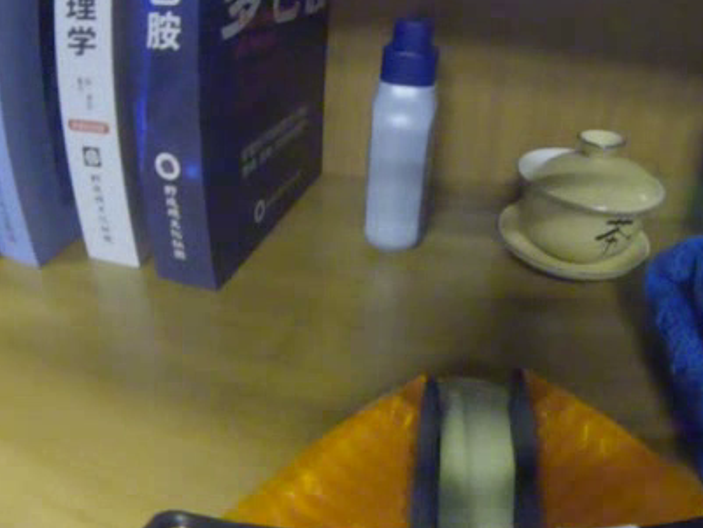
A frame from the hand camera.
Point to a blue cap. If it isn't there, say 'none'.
(411, 65)
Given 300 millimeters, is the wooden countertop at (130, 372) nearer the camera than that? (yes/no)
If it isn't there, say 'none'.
Yes.
